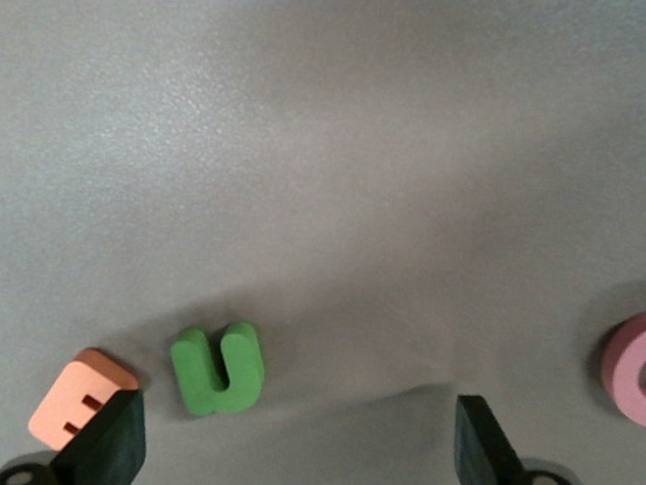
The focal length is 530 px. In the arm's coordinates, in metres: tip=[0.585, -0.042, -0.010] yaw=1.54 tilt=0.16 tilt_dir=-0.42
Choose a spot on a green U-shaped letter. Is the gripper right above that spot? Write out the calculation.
Green U-shaped letter: pixel (207, 392)
Spot straight below the gripper: (300, 420)
Offset right in the picture ≈ -0.025 m
Offset up in the picture ≈ 0.017 m
Picture right, in the arm's axes = (cos(yaw), sin(yaw)) = (cos(1.54), sin(1.54)) = (0.031, 1.000)
Picture up, in the arm's axes = (-sin(yaw), cos(yaw)) = (-1.000, 0.031)
Move = offset right · picture right + offset up · picture up = -0.025 · (0.031, 1.000) + 0.017 · (-1.000, 0.031) = (-0.018, -0.024) m
New position = tip + move = (0.585, -0.042) + (-0.018, -0.024) = (0.567, -0.066) m
Length of the move = √((-0.018)² + (-0.024)²) = 0.030 m
Lined up (within 0.02 m)? 0.030 ≥ 0.02, so no
